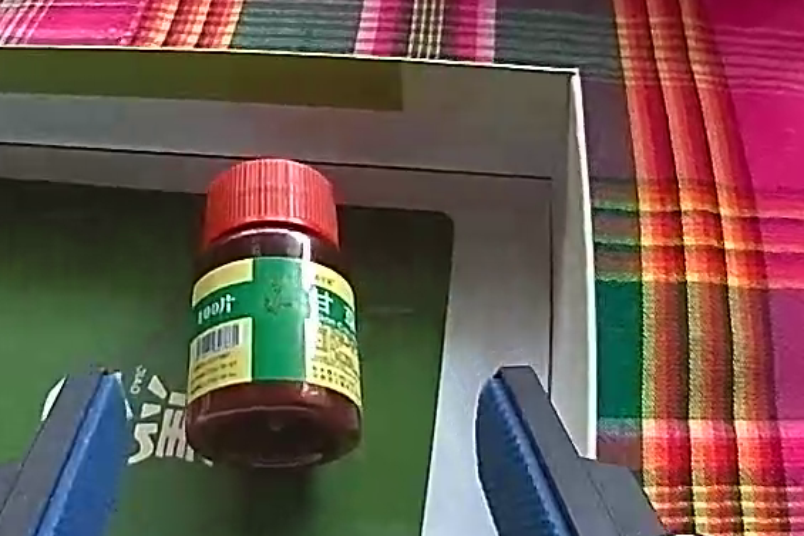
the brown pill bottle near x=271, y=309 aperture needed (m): 0.030
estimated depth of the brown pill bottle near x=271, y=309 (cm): 15.3
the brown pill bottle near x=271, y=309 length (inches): 2.4
